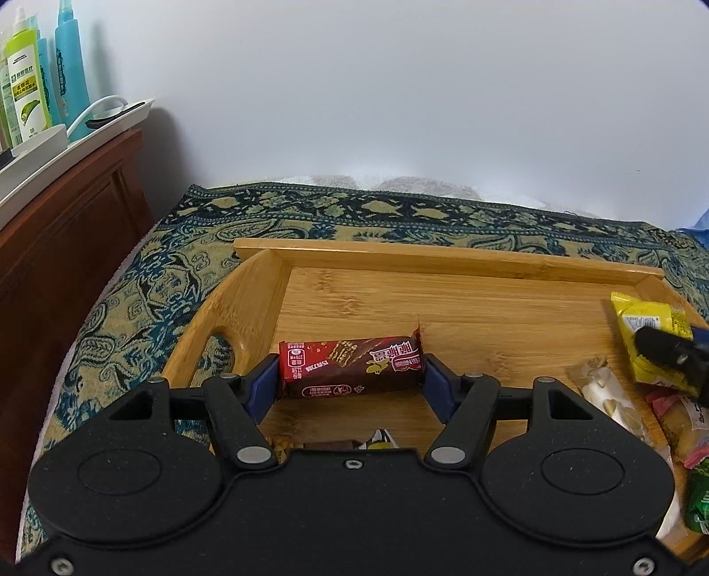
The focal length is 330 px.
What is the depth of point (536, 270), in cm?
21.7
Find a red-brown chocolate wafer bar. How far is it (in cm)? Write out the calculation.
Position in the image: (350, 368)
Edges: (279, 372), (421, 358)
Size in pixels = sqrt((421 - 279)**2 + (372 - 358)**2) = 143 px
True size ~ 6.0 cm
Depth = focal length * true size / size in pixels = 330 * 6.0 / 143 = 13.8 cm
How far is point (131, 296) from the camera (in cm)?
23.3
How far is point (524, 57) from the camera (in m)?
0.276
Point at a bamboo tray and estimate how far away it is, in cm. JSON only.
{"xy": [442, 262], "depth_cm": 22.0}
